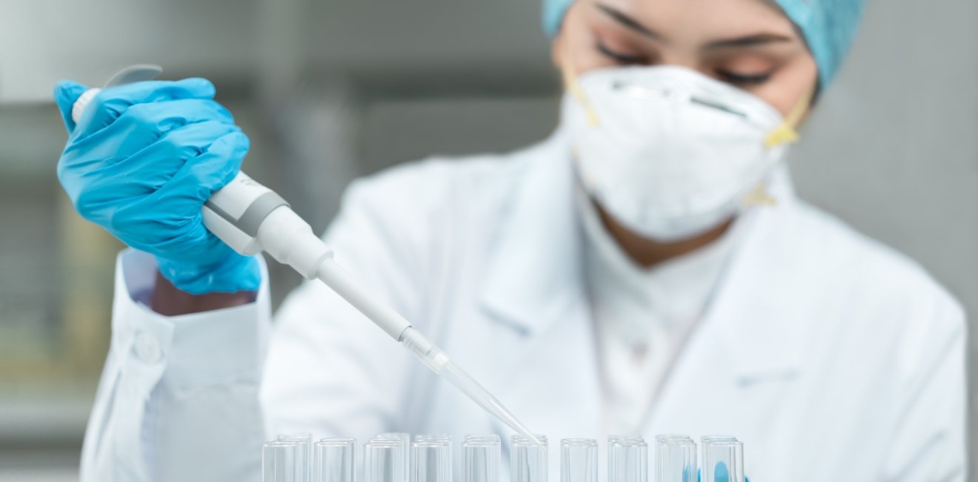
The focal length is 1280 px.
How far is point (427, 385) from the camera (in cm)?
88.7
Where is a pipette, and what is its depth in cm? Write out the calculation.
Position in the image: (310, 256)
Opposite edges: (95, 88), (537, 441)
Size in the image = sqrt((537 - 95)^2 + (441 - 88)^2) = 566 px
Physical size ≈ 25.8 cm
Depth = focal length * physical size / size in the image = 1280 * 25.8 / 566 = 58.3 cm
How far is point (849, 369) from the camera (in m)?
0.874
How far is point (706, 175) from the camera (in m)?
0.801
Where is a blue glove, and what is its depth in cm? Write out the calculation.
Position in the image: (158, 174)
Opposite edges: (67, 80), (232, 290)
Size in the image = sqrt((232 - 67)^2 + (290 - 80)^2) = 267 px
Physical size ≈ 12.5 cm
Depth = focal length * physical size / size in the image = 1280 * 12.5 / 267 = 59.9 cm
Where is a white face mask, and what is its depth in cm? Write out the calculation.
Position in the image: (670, 146)
Opposite edges: (562, 128), (778, 162)
Size in the image = sqrt((778 - 562)^2 + (162 - 128)^2) = 219 px
Physical size ≈ 13.6 cm
Depth = focal length * physical size / size in the image = 1280 * 13.6 / 219 = 79.5 cm
